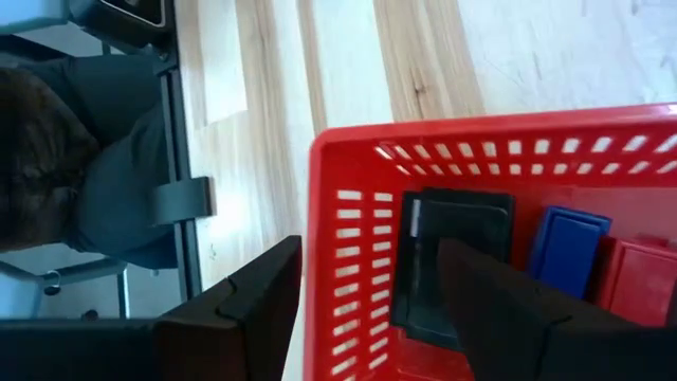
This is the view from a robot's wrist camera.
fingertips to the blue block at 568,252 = 6 cm
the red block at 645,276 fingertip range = 8 cm
